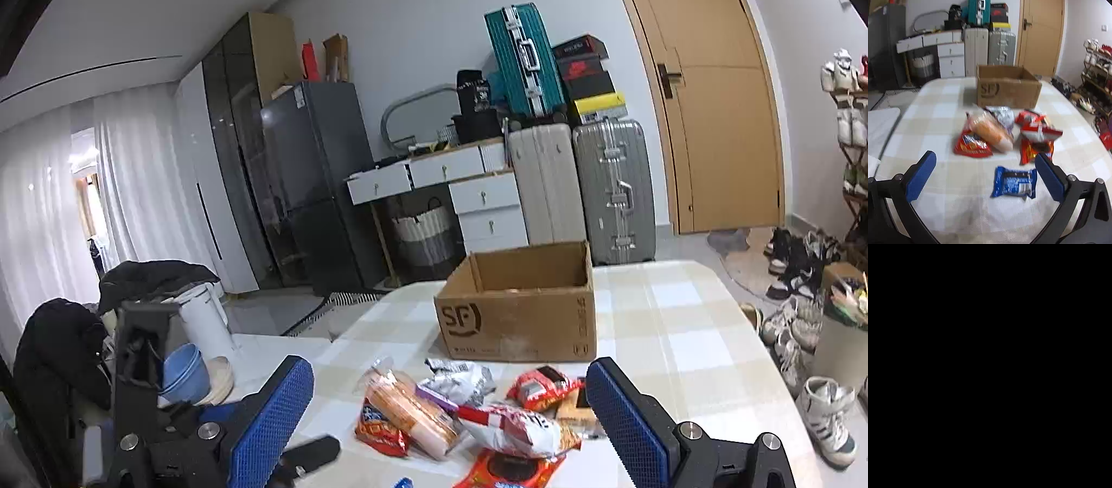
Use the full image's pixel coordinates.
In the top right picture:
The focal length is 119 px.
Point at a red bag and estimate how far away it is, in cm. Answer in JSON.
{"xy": [971, 146], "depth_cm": 28.2}
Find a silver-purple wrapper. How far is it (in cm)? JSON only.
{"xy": [1004, 116], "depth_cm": 29.8}
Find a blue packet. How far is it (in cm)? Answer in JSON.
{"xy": [1015, 183], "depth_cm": 22.0}
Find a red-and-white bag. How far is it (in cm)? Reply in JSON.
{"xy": [1039, 128], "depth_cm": 27.1}
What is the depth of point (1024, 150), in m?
0.30
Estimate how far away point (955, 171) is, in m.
0.27
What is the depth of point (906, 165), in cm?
25.6
